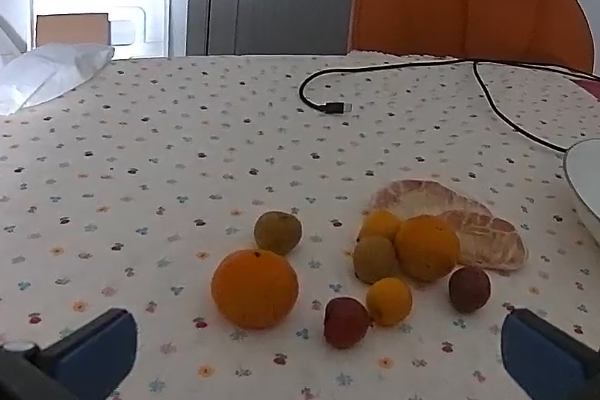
**Question:** Across, is the small orange fruit at (255, 288) bigger than 4 inches? Return a boolean.
**Answer:** false

**Question:** I'd like the distance from the camera to the small orange fruit at (255, 288). (in inches)
**Answer:** The small orange fruit at (255, 288) is at a depth of 10 inches.

